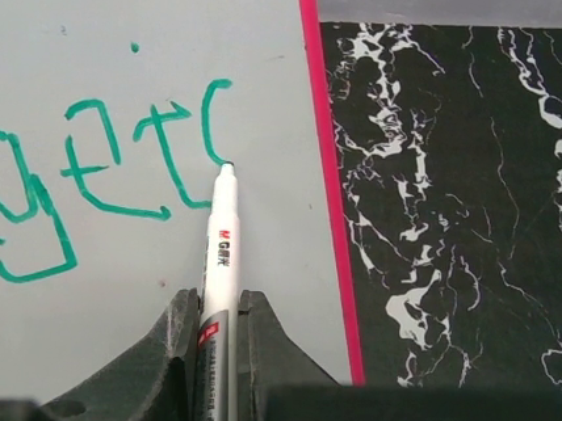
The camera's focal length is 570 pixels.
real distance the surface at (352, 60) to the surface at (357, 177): 0.126 m
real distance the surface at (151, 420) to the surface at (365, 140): 0.403 m
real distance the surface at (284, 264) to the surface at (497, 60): 0.377 m
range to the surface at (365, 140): 0.450 m
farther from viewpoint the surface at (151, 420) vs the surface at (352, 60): the surface at (352, 60)
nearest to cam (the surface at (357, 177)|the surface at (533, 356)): the surface at (533, 356)
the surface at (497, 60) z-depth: 0.506 m
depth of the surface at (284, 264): 0.212 m
